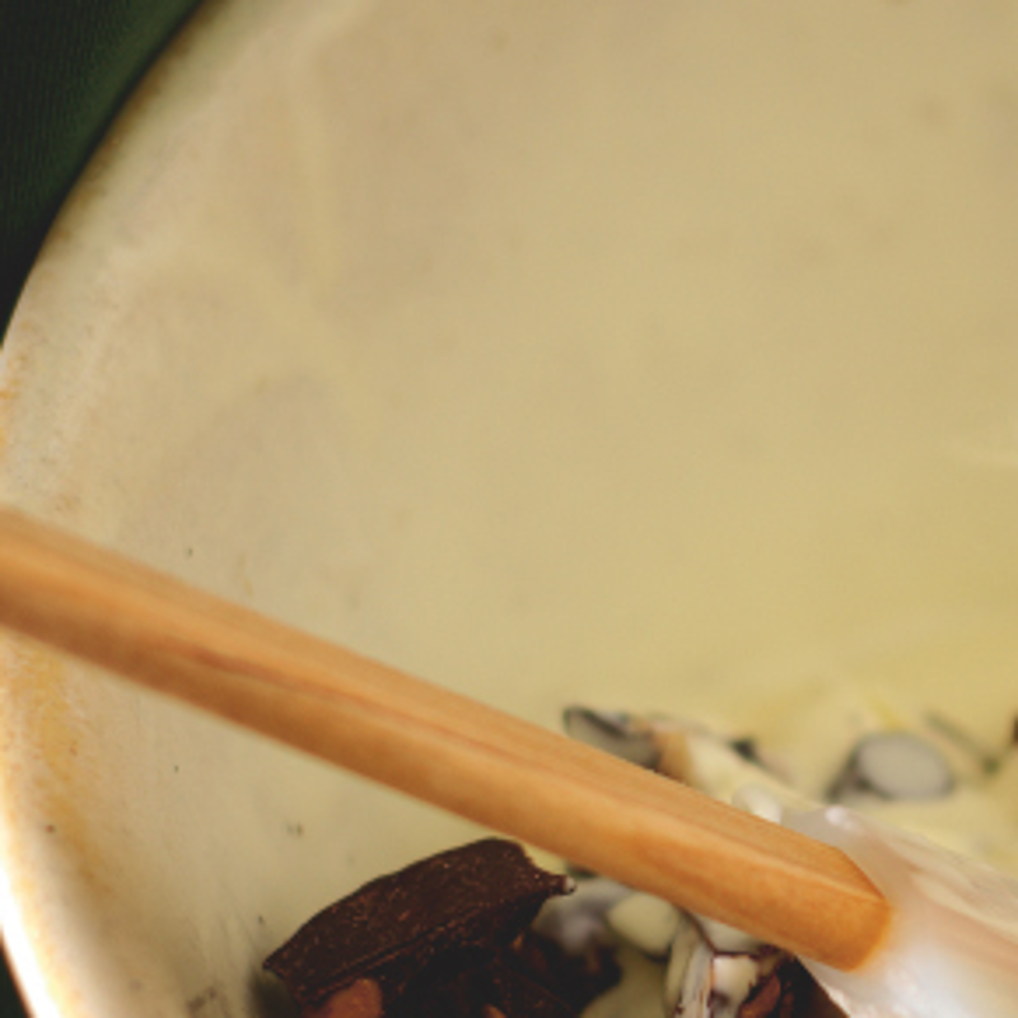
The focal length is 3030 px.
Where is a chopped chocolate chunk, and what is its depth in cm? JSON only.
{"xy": [414, 921], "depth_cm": 39.4}
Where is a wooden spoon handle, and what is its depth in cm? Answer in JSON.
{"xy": [218, 659], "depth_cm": 33.1}
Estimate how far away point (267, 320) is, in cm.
42.9
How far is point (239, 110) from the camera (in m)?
0.422
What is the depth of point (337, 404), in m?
0.439
